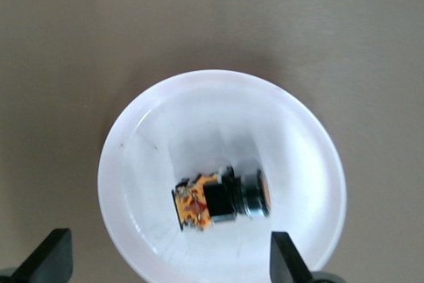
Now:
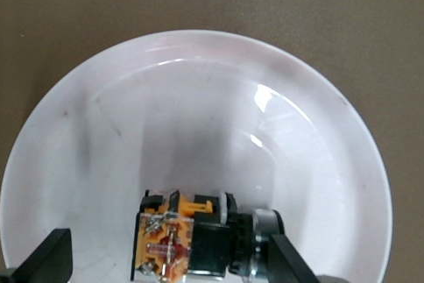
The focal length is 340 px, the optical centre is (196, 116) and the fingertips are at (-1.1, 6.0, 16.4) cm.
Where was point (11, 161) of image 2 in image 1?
[100, 181]
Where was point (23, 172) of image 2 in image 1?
[108, 186]
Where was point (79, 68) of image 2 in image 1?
[120, 116]
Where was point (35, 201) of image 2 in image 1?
[120, 203]
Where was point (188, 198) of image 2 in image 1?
[205, 174]
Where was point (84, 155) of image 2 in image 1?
[140, 167]
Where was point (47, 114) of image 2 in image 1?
[111, 148]
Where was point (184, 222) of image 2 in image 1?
[199, 188]
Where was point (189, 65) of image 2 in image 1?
[184, 94]
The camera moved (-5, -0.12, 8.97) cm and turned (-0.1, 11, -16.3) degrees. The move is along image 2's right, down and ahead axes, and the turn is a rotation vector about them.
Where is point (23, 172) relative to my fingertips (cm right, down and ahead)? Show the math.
Same point in image 1: (108, 186)
Lens distortion: small
With the camera's turn undone = (108, 186) rotated by (0.1, -11, 16.3) degrees = (17, 151)
Disparity in y = 151 - 172 = -21 px
Pixels from centre = 151 - 116 = 35 px
Depth = (focal length * move down - pixels from centre * move ahead) / disparity = (340 * (-0.12) - 35 * 8.97) / (-21) = (-40.8 - 313.95) / (-21) = -354.75 / (-21) = 16.9 cm
Right of the camera = (x - centre x) * depth / focal length = (23 - 196) * 16.9 / 340 = -8.6 cm
Down from the camera = (y - centre y) * depth / focal length = (172 - 116) * 16.9 / 340 = 2.8 cm
From the fingertips = (right, down, depth) - fingertips = (-8.6, 2.8, 16.9) - (-1.1, 6.0, 16.4) = (-7.5, -3.2, 0.5) cm
Between the fingers? no
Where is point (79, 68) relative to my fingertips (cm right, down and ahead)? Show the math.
Same point in image 1: (120, 116)
Lens distortion: small
With the camera's turn undone = (120, 116) rotated by (0.1, -11, 16.3) degrees = (52, 83)
Disparity in x = 52 - 79 = -27 px
Pixels from centre = 52 - 196 = -144 px
Depth = (focal length * move right - pixels from centre * move ahead) / disparity = (340 * (-5) - (-144) * 8.97) / (-27) = (-1700 - (-1291.68)) / (-27) = -408.32 / (-27) = 15.1 cm
Right of the camera = (x - centre x) * depth / focal length = (79 - 196) * 15.1 / 340 = -5.2 cm
Down from the camera = (y - centre y) * depth / focal length = (68 - 116) * 15.1 / 340 = -2.1 cm
From the fingertips = (right, down, depth) - fingertips = (-5.2, -2.1, 15.1) - (-1.1, 6.0, 16.4) = (-4.1, -8.1, -1.3) cm
Between the fingers? no
